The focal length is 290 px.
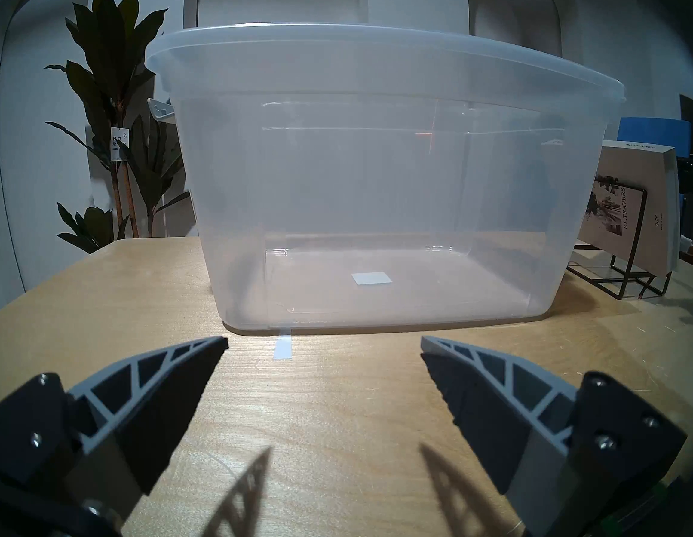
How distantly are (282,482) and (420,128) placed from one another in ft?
0.759

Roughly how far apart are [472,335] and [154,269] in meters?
0.412

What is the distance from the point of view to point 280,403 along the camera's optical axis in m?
0.187

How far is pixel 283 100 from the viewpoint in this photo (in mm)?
178

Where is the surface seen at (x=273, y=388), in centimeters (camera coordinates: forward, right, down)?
(20.0, -5.0, 8.4)

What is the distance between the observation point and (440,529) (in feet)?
0.382

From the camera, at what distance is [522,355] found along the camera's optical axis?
23.8 centimetres

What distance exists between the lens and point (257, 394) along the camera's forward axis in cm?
19.3

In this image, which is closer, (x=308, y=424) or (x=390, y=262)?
(x=308, y=424)

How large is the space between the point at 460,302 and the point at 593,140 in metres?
0.186

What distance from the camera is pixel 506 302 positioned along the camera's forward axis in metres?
0.281

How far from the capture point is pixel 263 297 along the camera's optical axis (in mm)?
244

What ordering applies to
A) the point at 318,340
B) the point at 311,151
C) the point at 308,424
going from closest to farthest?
the point at 308,424
the point at 311,151
the point at 318,340

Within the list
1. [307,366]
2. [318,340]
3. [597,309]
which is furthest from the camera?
[597,309]

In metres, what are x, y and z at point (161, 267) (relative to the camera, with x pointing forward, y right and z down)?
(0.400, -0.271, -0.001)

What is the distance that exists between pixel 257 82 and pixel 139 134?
46.35 inches

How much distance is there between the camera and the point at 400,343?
0.253m

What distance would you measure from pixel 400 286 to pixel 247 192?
0.146 metres

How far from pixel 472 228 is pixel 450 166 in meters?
0.057

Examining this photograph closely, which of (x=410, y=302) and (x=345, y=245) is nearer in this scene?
(x=345, y=245)

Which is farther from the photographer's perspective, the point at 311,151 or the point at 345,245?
the point at 345,245

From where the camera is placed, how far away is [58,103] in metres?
0.976

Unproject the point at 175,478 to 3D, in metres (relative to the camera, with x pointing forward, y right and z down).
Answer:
(0.131, -0.088, 0.111)
